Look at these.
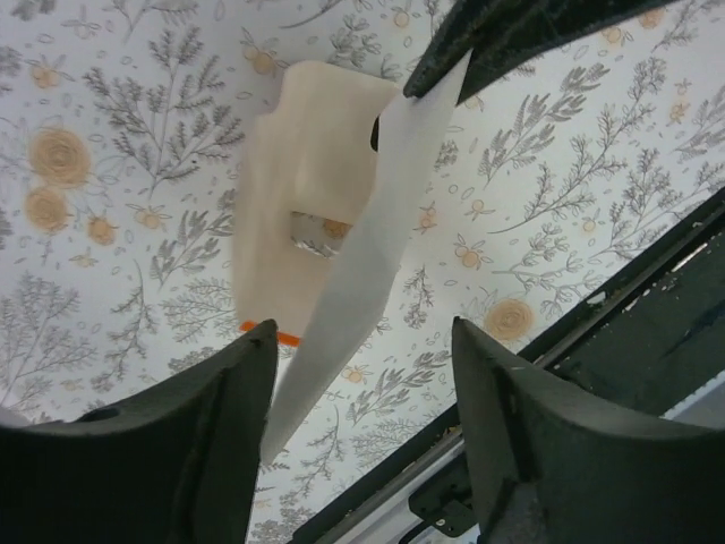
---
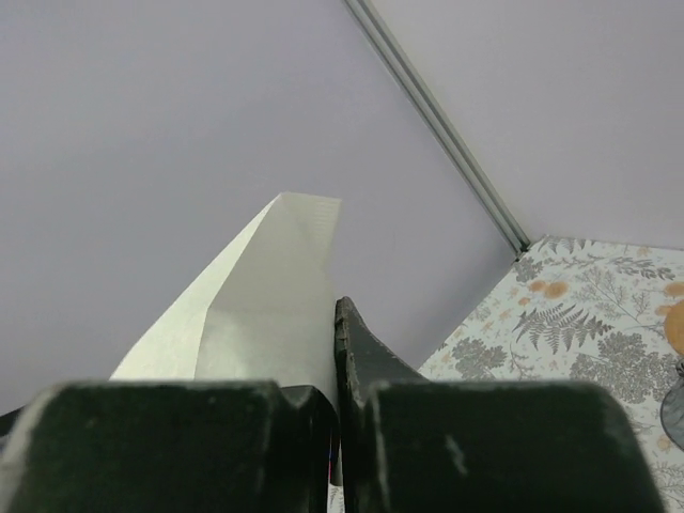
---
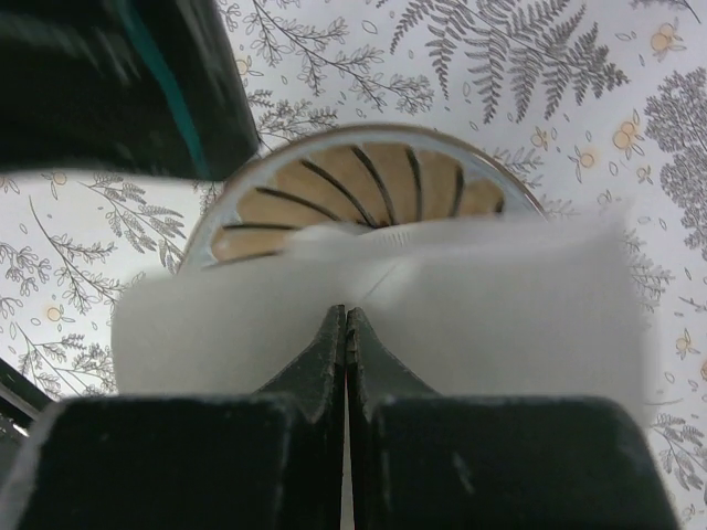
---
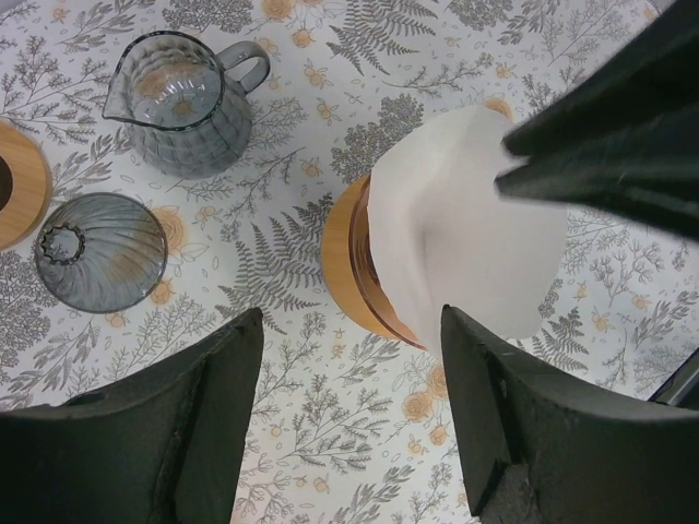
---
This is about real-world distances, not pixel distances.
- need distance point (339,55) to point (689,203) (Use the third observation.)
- Roughly 0.238 m
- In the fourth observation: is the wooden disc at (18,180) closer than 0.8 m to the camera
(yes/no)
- Yes
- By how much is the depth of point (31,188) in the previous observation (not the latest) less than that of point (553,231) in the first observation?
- 0.064 m
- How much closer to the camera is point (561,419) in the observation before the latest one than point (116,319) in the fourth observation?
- 0.351 m
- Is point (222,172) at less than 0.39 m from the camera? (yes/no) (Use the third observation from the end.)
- No
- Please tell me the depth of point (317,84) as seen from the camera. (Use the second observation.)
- Roughly 0.731 m
